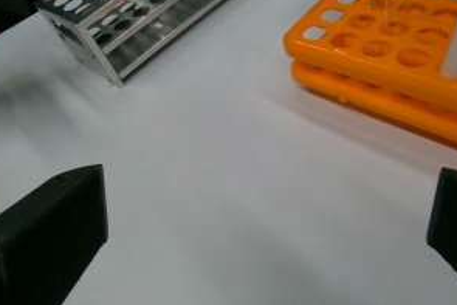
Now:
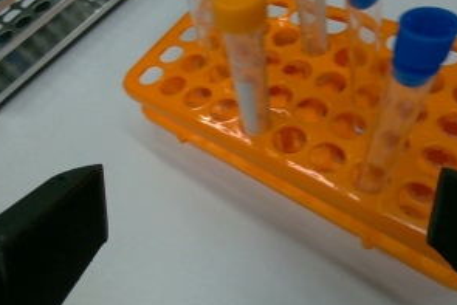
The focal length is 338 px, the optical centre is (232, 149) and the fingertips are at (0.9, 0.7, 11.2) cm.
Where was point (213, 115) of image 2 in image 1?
[398, 62]
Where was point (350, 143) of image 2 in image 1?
out of view
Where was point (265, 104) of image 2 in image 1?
out of view
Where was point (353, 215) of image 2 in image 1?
out of view
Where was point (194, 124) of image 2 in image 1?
[372, 74]
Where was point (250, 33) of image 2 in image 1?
out of view
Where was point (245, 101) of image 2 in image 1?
out of view
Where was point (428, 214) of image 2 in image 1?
out of view
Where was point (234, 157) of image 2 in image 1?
[416, 112]
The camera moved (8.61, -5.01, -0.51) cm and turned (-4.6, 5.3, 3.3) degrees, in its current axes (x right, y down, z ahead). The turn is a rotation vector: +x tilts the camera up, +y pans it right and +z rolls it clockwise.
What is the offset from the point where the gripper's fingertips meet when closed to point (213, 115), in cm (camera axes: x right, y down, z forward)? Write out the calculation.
Same point in image 1: (398, 62)
Lens distortion: small
Corrected for the turn = (398, 62) rotated by (4.6, -5.3, -3.3) degrees = (358, 28)
Disparity in x = 358 − 213 = 145 px
Pixels from centre = 358 − 232 = 126 px
Depth = (focal length × move right − pixels from centre × move ahead) / disparity = (338 × 8.61 − 126 × (-0.51)) / 145 = (2910.18 − (-64.26)) / 145 = 2974.44 / 145 = 20.5 cm
Right of the camera = (x − centre x) × depth / focal length = (213 − 232) × 20.5 / 338 = -1.2 cm
Down from the camera = (y − centre y) × depth / focal length = (115 − 149) × 20.5 / 338 = -2.1 cm
From the fingertips = (right, down, depth) − fingertips = (-1.2, -2.1, 20.5) − (0.9, 0.7, 11.2) = (-2.1, -2.8, 9.3) cm
Would closing now pinch that exact spot? no
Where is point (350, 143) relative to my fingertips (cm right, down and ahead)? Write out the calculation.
Same point in image 1: out of view, so can't triangulate
Depth by eye ≈ 17.0 cm
Right of the camera = (x − centre x) × depth / focal length = (350 − 232) × 17.0 / 338 = 5.9 cm
Down from the camera = (y − centre y) × depth / focal length = (143 − 149) × 17.0 / 338 = -0.3 cm
From the fingertips = (right, down, depth) − fingertips = (5.9, -0.3, 17.0) − (0.9, 0.7, 11.2) = (5.0, -1.0, 5.8) cm
Would closing now pinch that exact spot? no
